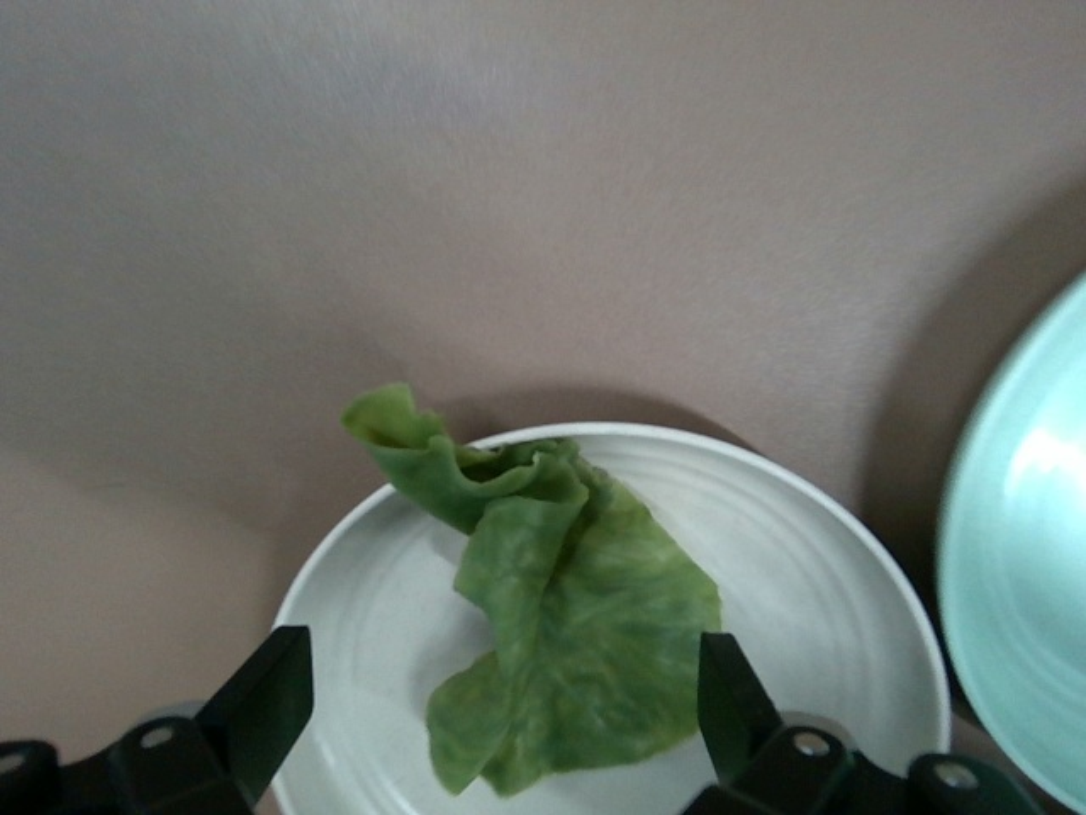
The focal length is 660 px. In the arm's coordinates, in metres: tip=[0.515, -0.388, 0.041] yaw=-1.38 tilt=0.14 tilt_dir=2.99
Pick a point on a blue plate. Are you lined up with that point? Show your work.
Blue plate: pixel (1012, 525)
Where the gripper would land: (512, 631)
Error right in the picture ≈ 0.141 m
Error up in the picture ≈ 0.023 m
Picture right, in the arm's axes = (cos(yaw), sin(yaw)) = (cos(-1.38), sin(-1.38)) = (0.190, -0.982)
Picture up, in the arm's axes = (-sin(yaw), cos(yaw)) = (0.982, 0.190)
Move = error right × picture right + error up × picture up = 0.141 × (0.190, -0.982) + 0.023 × (0.982, 0.190) = (0.049, -0.134) m
New position = tip + move = (0.515, -0.388) + (0.049, -0.134) = (0.564, -0.522) m
Length of the move = √(0.049² + (-0.134)²) = 0.143 m
Lined up (within 0.02 m)? 0.143 ≥ 0.02, so no
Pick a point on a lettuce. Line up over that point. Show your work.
Lettuce: pixel (598, 607)
Where the gripper would land: (512, 631)
Error right in the picture ≈ 0.024 m
Error up in the picture ≈ 0.002 m
Picture right, in the arm's axes = (cos(yaw), sin(yaw)) = (cos(-1.38), sin(-1.38)) = (0.190, -0.982)
Picture up, in the arm's axes = (-sin(yaw), cos(yaw)) = (0.982, 0.190)
Move = error right × picture right + error up × picture up = 0.024 × (0.190, -0.982) + 0.002 × (0.982, 0.190) = (0.007, -0.023) m
New position = tip + move = (0.515, -0.388) + (0.007, -0.023) = (0.522, -0.411) m
Length of the move = √(0.007² + (-0.023)²) = 0.024 m
Already lined up (within 0.02 m)? 0.024 ≥ 0.02, so no
